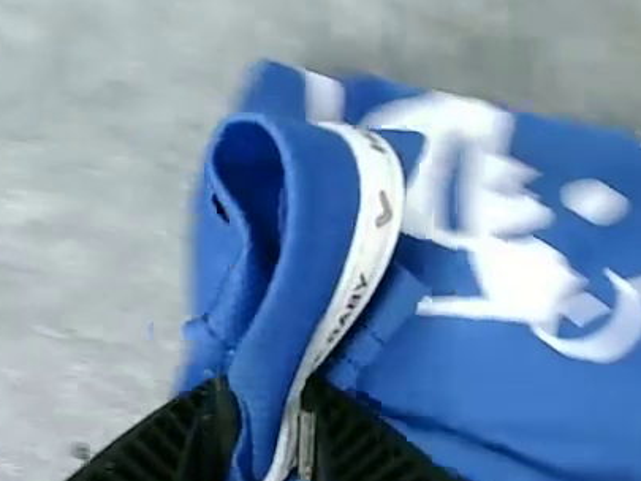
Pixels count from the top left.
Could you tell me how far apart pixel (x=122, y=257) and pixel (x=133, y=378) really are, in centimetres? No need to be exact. They're about 4 centimeters apart.
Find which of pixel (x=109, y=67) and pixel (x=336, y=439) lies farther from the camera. Pixel (x=109, y=67) is further.
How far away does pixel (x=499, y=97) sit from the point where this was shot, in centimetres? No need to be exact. Approximately 20 centimeters.
